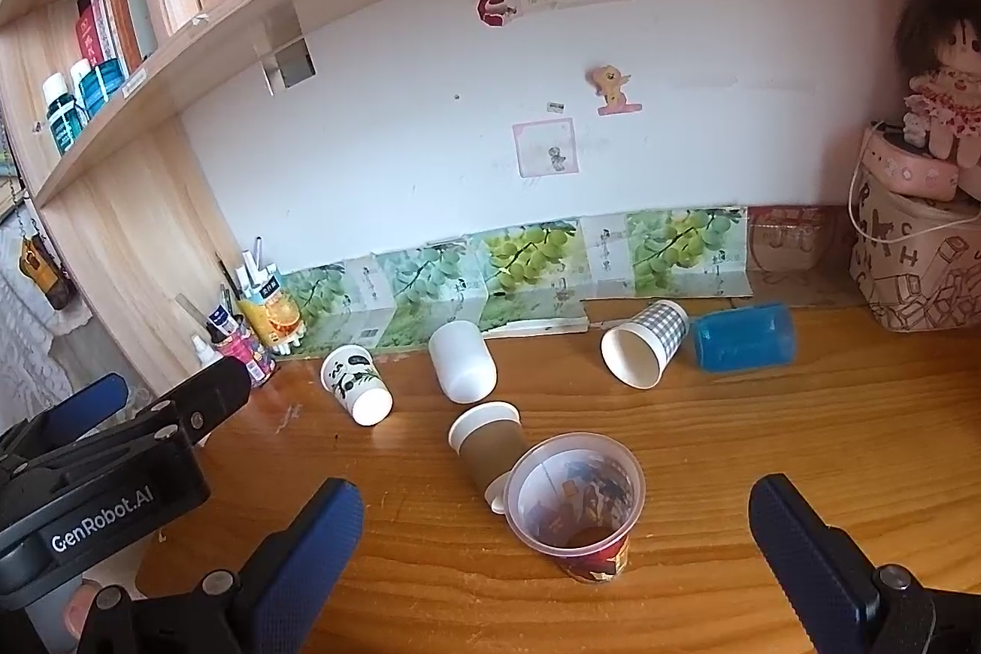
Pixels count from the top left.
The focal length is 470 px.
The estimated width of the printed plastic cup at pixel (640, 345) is 5.9 centimetres.
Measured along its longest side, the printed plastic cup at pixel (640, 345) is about 9.7 centimetres.
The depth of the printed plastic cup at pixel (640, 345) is 46.6 centimetres.
